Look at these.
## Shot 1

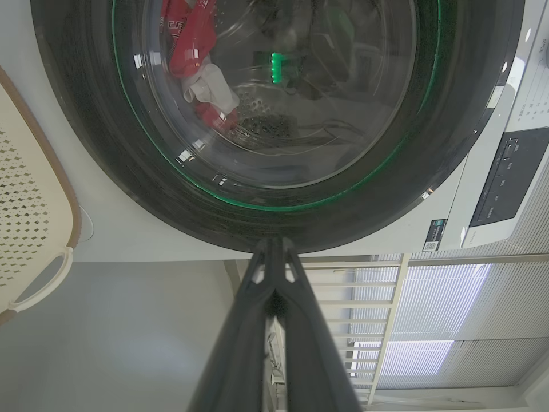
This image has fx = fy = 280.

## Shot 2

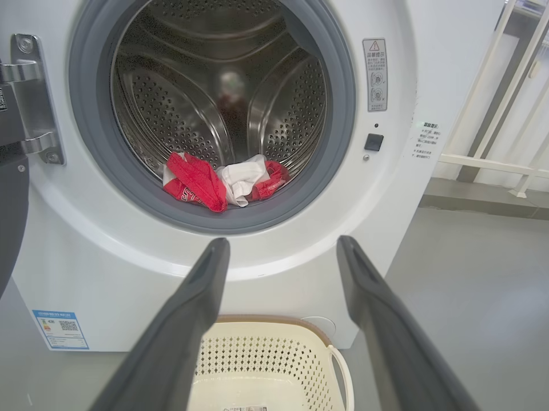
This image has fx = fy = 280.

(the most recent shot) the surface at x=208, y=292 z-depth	8cm
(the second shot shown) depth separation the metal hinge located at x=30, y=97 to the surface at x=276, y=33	29cm
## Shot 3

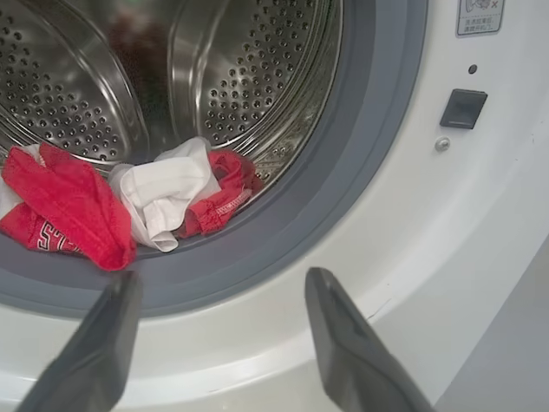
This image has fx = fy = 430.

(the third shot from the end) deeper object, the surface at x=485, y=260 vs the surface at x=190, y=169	the surface at x=485, y=260
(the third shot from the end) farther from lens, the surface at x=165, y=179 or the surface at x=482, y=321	the surface at x=482, y=321
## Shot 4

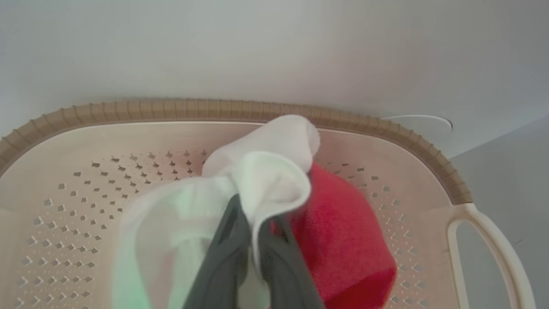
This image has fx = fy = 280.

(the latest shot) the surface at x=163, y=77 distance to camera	20cm
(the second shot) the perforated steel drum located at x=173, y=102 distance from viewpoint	67cm
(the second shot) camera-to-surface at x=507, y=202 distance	140cm
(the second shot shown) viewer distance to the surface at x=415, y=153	37cm
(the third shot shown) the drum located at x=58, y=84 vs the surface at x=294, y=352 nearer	the surface at x=294, y=352
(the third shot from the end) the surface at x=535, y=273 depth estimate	99cm
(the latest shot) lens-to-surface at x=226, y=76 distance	20cm
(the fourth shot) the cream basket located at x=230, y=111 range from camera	24cm
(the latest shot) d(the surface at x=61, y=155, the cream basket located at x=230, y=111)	15cm
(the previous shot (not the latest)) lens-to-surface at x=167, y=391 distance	32cm
